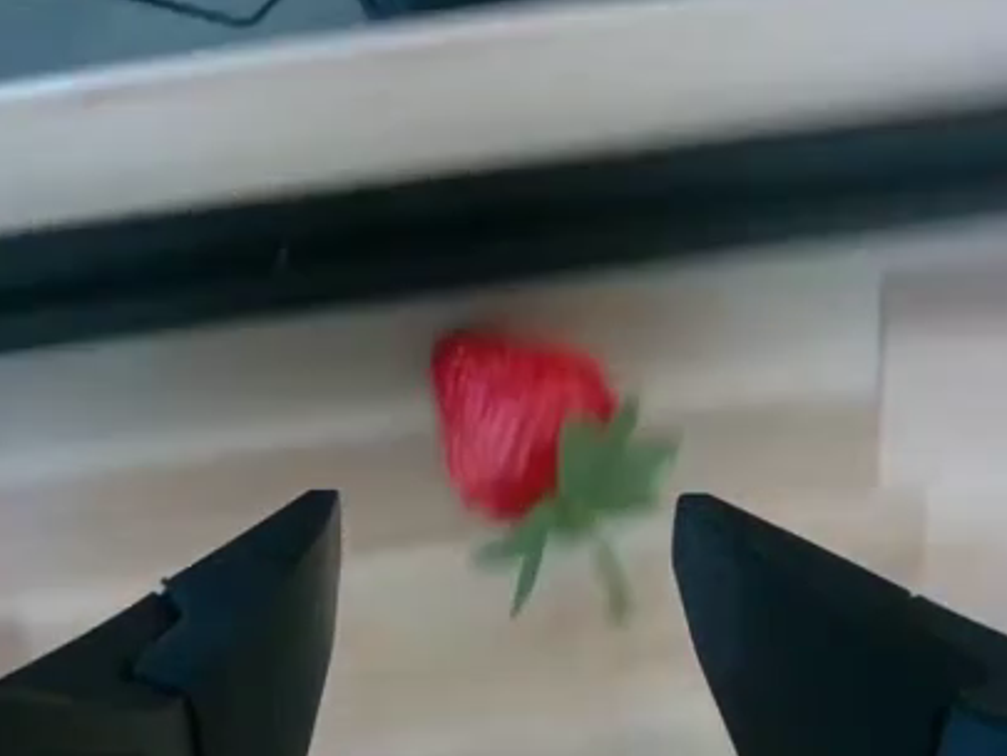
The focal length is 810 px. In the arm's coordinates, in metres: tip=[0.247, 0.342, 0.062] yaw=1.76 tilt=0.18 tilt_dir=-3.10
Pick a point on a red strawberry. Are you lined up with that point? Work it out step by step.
Red strawberry: pixel (548, 466)
Where the gripper would land: (478, 426)
Error right in the picture ≈ 0.015 m
Error up in the picture ≈ -0.010 m
Picture right, in the arm's axes = (cos(yaw), sin(yaw)) = (cos(1.76), sin(1.76)) = (-0.188, 0.982)
Picture up, in the arm's axes = (-sin(yaw), cos(yaw)) = (-0.982, -0.188)
Move = error right × picture right + error up × picture up = 0.015 × (-0.188, 0.982) + (-0.010) × (-0.982, -0.188) = (0.007, 0.017) m
Target = tip + move = (0.247, 0.342) + (0.007, 0.017) = (0.254, 0.359) m
Length of the move = √(0.007² + 0.017²) = 0.018 m
Lined up (within 0.02 m)? 0.018 < 0.02, so yes
